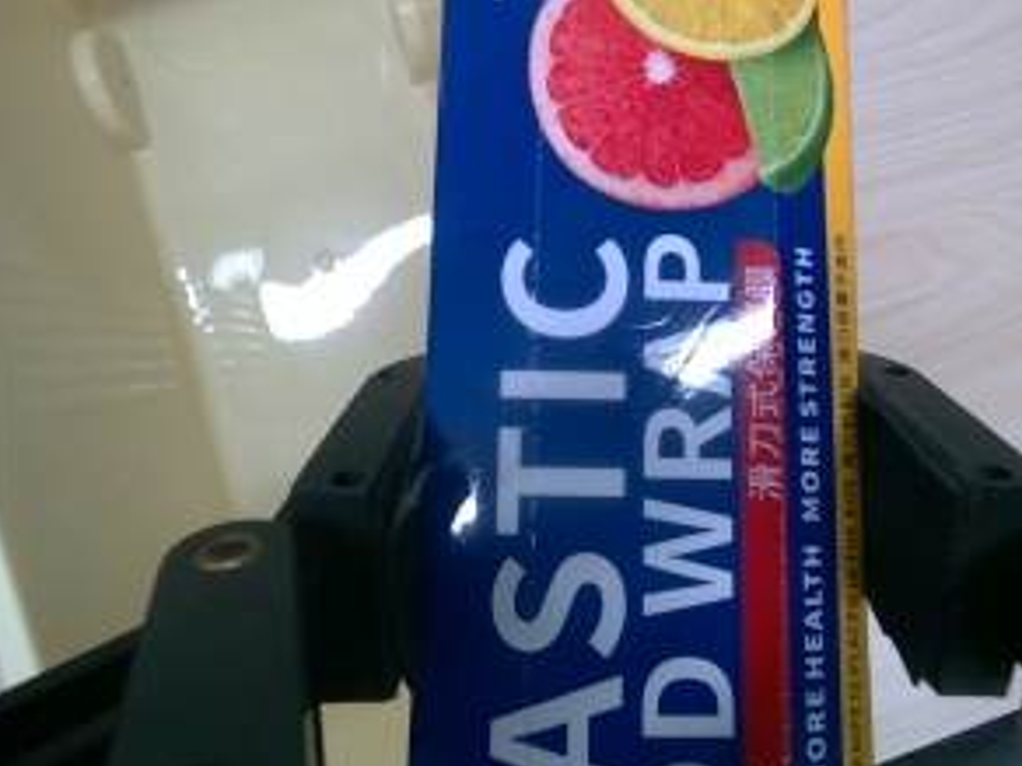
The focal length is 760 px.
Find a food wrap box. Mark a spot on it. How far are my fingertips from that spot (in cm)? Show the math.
Where the fingertips would meet: at (628, 411), depth: about 11.4 cm
Food wrap box: at (642, 631), depth: about 8.4 cm
Ahead = object depth - fingertip depth = 8.4 - 11.4 = -3.0 cm
Right of the fingertips: about -0.1 cm
Down from the fingertips: about 2.2 cm
Total distance = sqrt(ahead^2 + right^2 + down^2) = sqrt((-3.0)^2 + (-0.1)^2 + 2.2^2) = 3.7 cm
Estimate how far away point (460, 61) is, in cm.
9.4
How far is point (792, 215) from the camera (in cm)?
9.2
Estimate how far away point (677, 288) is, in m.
0.09
